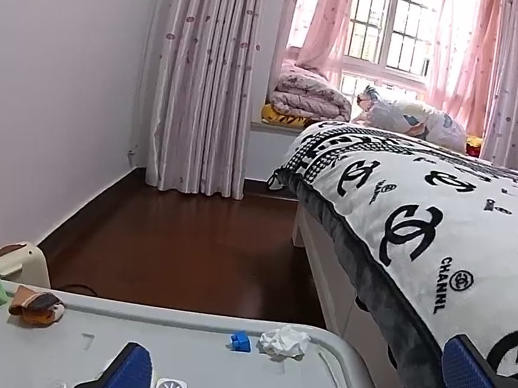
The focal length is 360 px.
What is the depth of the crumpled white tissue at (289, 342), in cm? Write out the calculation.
Physical size ≈ 6.1 cm
Endpoints: (257, 342), (309, 342)
Apparent size = 309 − 257 = 52 px
Distance from the camera = focal length × physical size / apparent size = 360 × 6.1 / 52 = 42.2 cm
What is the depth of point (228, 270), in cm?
139.8
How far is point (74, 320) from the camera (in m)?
0.383
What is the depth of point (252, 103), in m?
1.925
